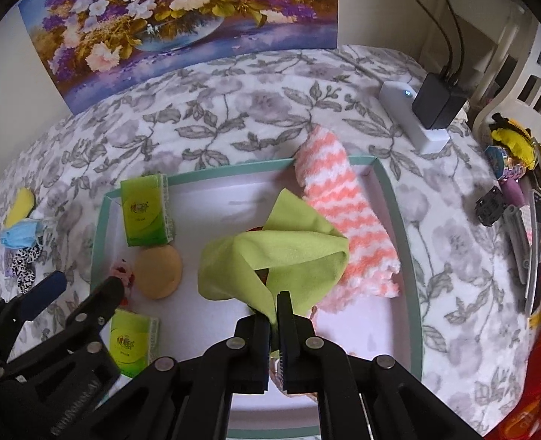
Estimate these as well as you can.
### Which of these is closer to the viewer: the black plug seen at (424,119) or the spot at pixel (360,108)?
The black plug seen at (424,119)

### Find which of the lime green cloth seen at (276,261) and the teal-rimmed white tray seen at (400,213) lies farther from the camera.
The teal-rimmed white tray

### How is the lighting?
The scene is evenly and clearly lit.

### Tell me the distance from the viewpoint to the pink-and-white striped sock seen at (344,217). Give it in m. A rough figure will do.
0.17 m

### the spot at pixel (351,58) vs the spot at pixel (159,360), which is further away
The spot at pixel (351,58)

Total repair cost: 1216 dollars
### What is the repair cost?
The repair cost is 1216 dollars.

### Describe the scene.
A black gripper reaches over a white tray with a green rim, which holds a light green cloth, a pink and white patterned cloth, two green packs and a round tan item. The tray sits on a floral-patterned surface with a colourful flower picture behind it. Other small items lie near the left and right edges.

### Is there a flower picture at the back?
Yes, a colourful flower picture is at the back.

